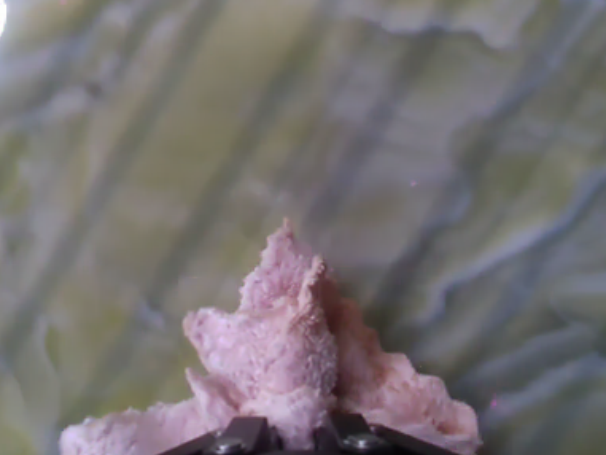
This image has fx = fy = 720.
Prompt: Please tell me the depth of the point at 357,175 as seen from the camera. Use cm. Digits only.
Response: 27.8

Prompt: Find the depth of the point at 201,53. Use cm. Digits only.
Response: 28.0

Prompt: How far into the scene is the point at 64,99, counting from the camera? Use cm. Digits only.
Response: 28.5

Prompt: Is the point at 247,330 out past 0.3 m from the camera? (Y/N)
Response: N

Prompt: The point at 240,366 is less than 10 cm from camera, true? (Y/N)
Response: N

